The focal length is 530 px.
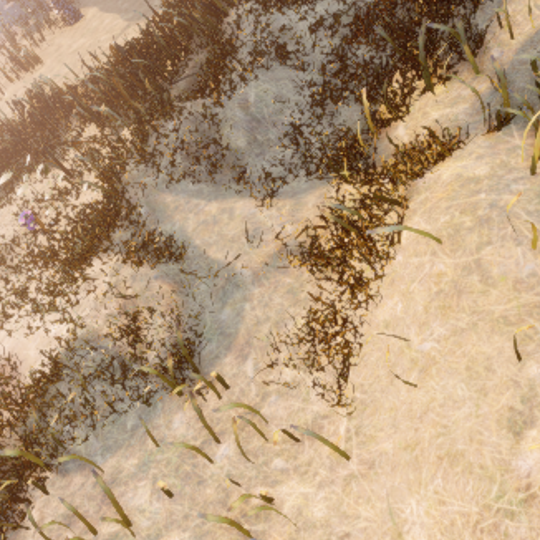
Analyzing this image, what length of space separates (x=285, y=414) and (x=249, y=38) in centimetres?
871

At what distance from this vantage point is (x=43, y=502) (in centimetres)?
796

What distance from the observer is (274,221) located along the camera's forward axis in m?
9.96

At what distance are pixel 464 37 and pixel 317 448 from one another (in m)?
7.01

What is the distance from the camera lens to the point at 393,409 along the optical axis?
7.05 m

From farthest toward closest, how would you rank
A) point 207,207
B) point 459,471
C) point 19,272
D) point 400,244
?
point 19,272
point 207,207
point 400,244
point 459,471

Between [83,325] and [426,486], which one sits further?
[83,325]

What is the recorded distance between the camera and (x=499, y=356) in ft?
20.5

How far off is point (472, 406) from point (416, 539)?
151 centimetres

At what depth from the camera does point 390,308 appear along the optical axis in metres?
7.83

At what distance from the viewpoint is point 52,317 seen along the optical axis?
1024 cm

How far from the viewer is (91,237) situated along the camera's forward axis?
10.6 metres

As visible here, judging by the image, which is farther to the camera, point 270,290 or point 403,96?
point 403,96

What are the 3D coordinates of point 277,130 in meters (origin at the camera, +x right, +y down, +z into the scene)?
(0.10, -3.04, 11.34)

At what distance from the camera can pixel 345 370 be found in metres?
7.90

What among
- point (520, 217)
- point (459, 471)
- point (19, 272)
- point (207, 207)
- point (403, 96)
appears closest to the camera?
point (459, 471)

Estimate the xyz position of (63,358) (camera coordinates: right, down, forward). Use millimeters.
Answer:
(-3773, 1594, 9321)

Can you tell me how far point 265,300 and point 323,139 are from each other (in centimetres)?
378

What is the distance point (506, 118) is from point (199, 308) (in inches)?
223

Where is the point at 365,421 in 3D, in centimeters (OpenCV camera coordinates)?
(116, 192, 729)

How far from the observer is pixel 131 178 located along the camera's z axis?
11.5m

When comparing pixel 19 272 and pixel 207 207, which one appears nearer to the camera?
pixel 207 207

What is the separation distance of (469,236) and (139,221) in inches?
246
